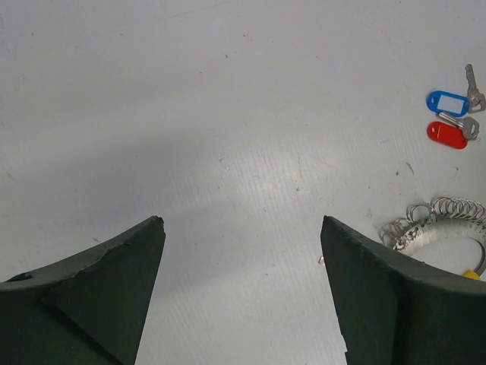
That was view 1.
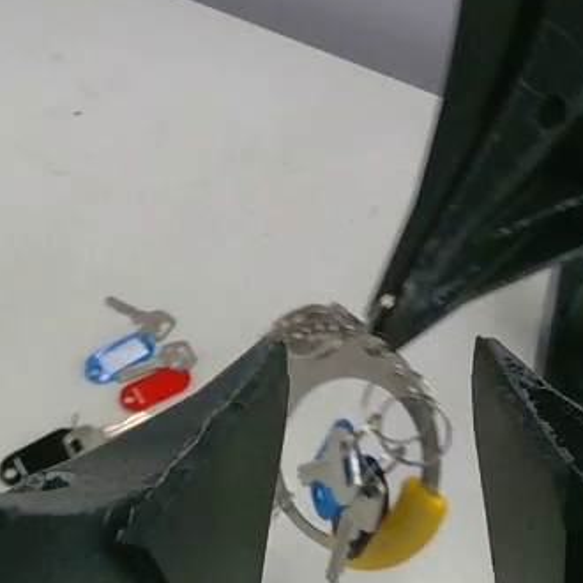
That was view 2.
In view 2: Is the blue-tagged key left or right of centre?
Left.
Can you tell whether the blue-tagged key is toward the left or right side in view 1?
Right.
